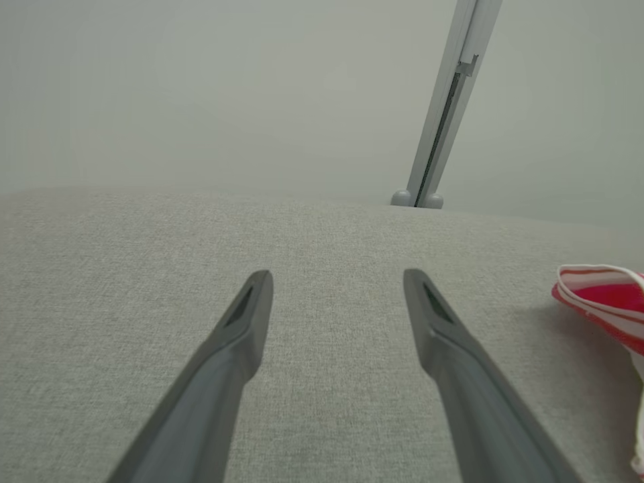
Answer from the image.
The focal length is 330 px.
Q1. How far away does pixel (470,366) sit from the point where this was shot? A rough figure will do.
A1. 6 centimeters.

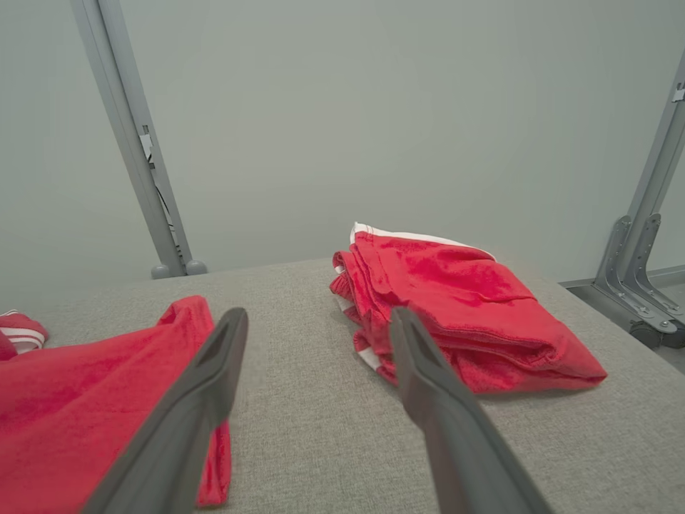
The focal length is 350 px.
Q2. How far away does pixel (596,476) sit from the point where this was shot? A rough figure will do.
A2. 18 centimeters.

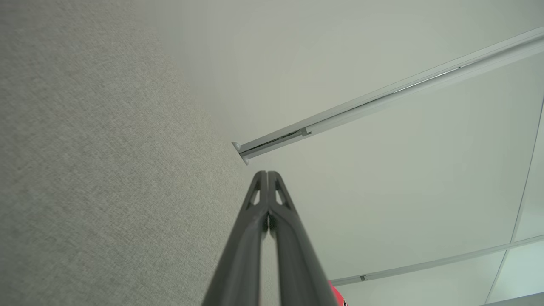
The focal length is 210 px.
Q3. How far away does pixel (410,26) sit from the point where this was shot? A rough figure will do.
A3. 56 centimeters.

